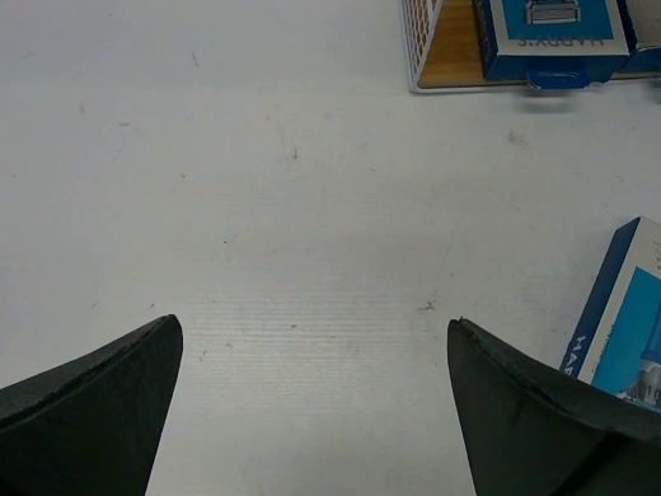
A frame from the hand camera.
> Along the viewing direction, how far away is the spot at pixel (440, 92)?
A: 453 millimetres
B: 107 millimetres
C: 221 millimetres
A
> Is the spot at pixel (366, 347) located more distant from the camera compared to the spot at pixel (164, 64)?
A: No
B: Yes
A
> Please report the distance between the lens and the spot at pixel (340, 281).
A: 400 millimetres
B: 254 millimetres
A
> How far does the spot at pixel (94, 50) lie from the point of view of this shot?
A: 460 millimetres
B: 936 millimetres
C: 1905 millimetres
A
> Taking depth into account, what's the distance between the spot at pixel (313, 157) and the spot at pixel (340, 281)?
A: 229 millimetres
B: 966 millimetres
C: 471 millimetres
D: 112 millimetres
D
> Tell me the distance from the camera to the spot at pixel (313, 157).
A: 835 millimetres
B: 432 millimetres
B
